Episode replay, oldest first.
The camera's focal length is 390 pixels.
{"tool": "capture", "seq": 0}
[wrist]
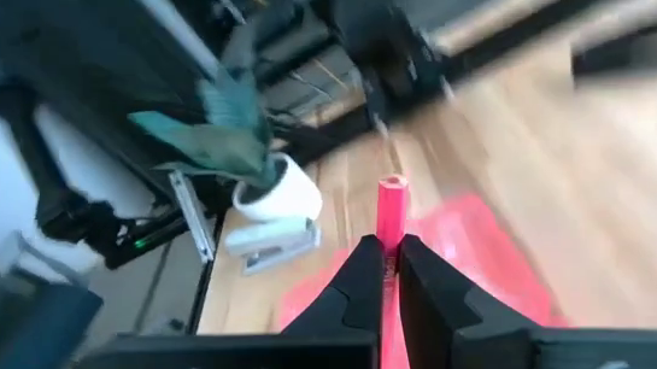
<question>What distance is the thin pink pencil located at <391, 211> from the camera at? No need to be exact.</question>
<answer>Depth: 10 cm.</answer>
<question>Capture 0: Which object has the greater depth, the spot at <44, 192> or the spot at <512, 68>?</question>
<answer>The spot at <44, 192> is deeper.</answer>
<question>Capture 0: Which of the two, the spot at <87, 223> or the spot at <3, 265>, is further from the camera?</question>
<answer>It would be the spot at <3, 265>.</answer>
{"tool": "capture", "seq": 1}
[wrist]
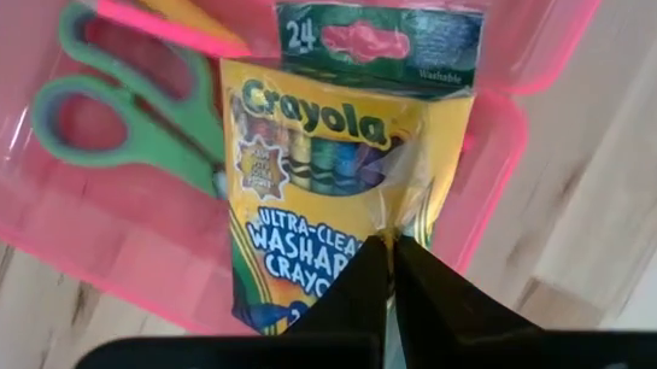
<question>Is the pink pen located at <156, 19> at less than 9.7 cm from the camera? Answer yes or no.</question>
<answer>no</answer>
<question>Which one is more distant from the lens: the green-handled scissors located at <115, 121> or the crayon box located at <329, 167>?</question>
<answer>It's the green-handled scissors.</answer>
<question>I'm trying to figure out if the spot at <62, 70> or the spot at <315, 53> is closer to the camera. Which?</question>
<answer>The spot at <315, 53> is nearer the lens.</answer>
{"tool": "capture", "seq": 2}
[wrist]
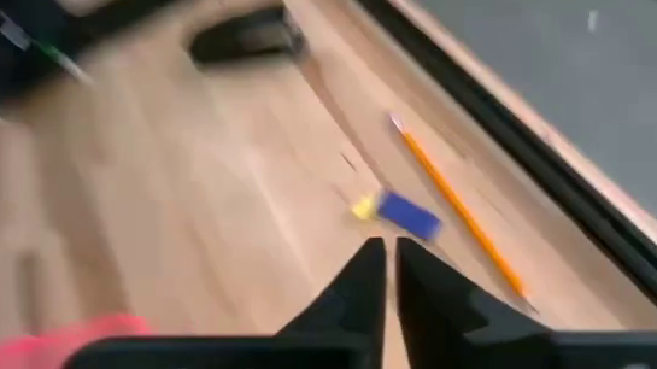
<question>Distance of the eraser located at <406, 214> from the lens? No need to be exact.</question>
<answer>Estimated at 29 cm.</answer>
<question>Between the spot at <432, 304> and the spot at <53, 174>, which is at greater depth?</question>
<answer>The spot at <53, 174>.</answer>
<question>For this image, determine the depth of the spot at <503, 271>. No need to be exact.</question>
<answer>About 26 cm.</answer>
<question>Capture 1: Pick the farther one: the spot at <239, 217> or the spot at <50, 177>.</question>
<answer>The spot at <50, 177>, I'd say.</answer>
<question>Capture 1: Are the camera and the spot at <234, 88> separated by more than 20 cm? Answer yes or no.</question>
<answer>no</answer>
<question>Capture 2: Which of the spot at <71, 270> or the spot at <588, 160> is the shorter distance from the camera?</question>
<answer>The spot at <588, 160> is closest.</answer>
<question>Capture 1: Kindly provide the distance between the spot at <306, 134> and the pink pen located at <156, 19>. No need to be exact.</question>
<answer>Best guess: 10 cm.</answer>
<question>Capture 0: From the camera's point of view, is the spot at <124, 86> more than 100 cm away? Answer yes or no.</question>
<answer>no</answer>
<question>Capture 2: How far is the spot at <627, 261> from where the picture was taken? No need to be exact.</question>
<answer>About 24 cm.</answer>
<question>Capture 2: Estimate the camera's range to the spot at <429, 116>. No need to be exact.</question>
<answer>Around 32 cm.</answer>
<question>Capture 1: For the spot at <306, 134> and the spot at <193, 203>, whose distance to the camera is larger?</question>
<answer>The spot at <193, 203> is farther.</answer>
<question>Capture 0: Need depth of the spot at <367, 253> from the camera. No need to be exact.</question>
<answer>The spot at <367, 253> sits about 9 cm away.</answer>
